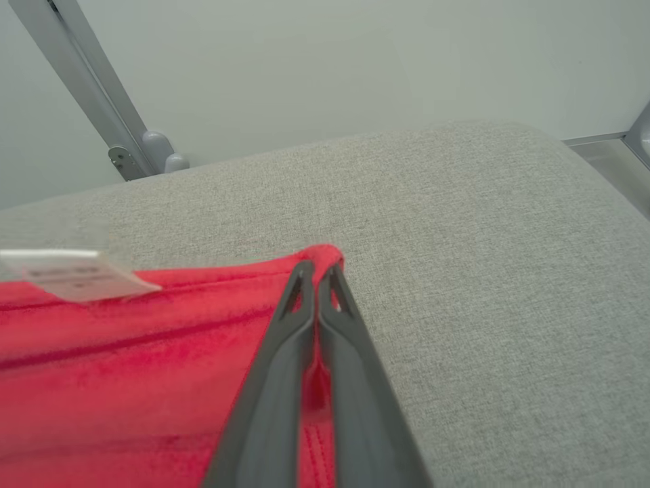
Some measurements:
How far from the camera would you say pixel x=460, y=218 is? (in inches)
9.1
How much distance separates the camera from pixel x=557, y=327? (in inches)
7.2
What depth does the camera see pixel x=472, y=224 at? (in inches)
8.9
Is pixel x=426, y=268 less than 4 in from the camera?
Nope.
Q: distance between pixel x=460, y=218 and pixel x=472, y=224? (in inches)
0.3
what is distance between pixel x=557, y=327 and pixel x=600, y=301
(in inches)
1.4
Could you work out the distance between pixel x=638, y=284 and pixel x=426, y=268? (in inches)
4.9
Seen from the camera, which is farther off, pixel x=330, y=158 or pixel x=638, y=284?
pixel x=330, y=158
